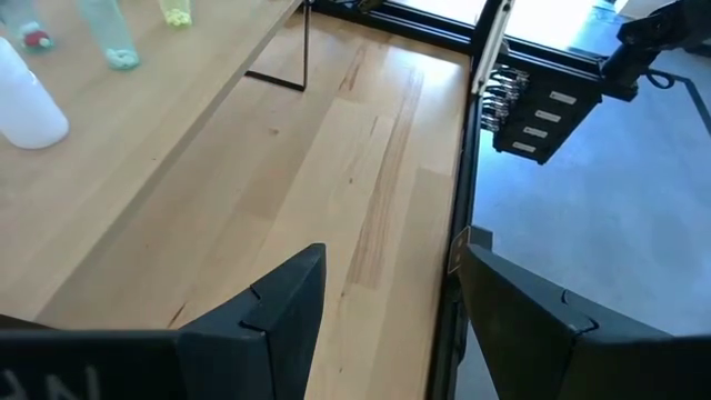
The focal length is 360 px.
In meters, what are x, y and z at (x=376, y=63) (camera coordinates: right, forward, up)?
(0.028, 0.585, 0.227)

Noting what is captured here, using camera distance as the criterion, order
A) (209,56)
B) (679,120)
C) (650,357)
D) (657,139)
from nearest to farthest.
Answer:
1. (650,357)
2. (209,56)
3. (657,139)
4. (679,120)

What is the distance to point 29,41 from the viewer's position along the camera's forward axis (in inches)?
10.93

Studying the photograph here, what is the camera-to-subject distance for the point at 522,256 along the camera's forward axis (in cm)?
138.3

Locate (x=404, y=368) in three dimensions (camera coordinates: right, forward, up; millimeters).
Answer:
(42, 328, -151)

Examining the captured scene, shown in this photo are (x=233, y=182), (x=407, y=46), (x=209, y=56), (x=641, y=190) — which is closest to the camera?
(x=209, y=56)

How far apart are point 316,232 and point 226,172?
0.131 m

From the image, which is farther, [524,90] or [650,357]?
[524,90]

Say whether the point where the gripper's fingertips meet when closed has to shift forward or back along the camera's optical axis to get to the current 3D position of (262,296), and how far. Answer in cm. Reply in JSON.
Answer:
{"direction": "back", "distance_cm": 3.8}

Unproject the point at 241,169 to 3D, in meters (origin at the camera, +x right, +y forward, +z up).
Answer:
(-0.139, 0.426, 0.040)

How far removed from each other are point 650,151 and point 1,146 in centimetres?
243.3

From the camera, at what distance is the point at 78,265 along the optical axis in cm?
19.4

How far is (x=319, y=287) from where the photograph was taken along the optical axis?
0.096m

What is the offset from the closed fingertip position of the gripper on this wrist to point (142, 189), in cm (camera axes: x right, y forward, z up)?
(-14.9, 12.0, 2.8)

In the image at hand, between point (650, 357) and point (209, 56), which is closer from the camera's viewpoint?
point (650, 357)

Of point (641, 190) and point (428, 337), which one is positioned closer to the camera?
point (428, 337)

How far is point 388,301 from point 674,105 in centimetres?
274.9

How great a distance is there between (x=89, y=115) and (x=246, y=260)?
0.592ft

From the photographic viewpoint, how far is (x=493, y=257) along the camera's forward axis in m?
0.095

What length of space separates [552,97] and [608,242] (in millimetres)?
1147

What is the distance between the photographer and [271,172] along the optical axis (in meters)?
0.429

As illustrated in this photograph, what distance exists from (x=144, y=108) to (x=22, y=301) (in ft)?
0.486

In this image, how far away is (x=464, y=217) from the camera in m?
0.435

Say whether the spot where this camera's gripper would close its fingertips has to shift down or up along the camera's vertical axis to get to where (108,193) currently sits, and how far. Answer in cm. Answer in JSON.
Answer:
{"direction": "up", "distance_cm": 2.5}

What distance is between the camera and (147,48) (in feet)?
0.995

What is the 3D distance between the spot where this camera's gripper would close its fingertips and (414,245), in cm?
30.0

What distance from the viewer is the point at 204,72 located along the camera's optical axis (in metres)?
0.296
